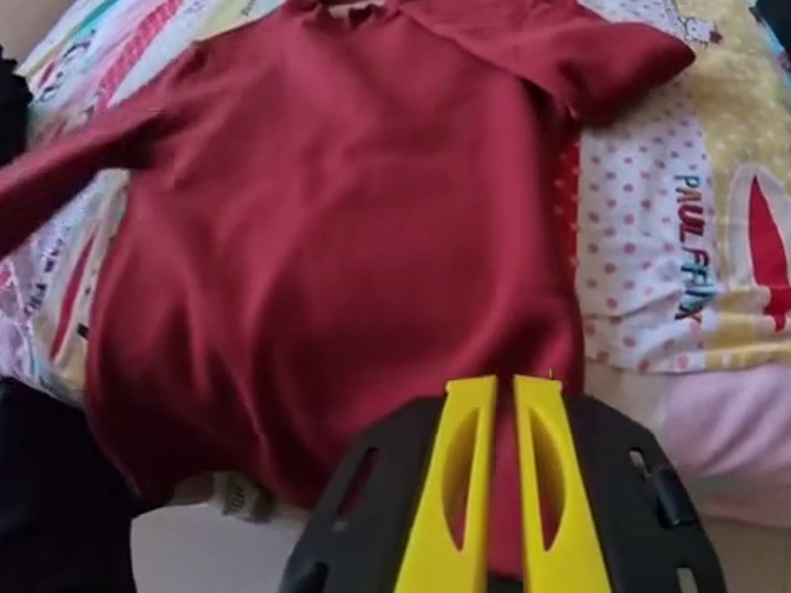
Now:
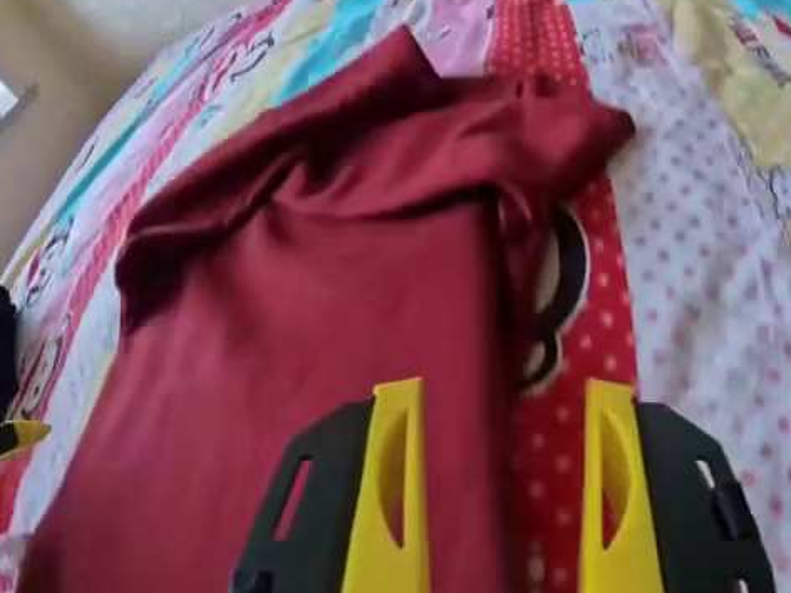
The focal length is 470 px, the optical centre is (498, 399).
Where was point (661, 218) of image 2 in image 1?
hidden
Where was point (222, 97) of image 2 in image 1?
out of view
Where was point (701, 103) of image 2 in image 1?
out of view
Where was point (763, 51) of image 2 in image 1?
out of view
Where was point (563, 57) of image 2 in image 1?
out of view
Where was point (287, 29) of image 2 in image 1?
out of view
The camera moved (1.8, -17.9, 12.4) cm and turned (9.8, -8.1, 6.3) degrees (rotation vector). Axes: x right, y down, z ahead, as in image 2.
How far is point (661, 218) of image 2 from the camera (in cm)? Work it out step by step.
Match in image 1: hidden, so can't triangulate
Depth ≈ 26.5 cm
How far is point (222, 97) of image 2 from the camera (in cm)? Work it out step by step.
Match in image 1: out of view, so can't triangulate
Depth ≈ 57.5 cm
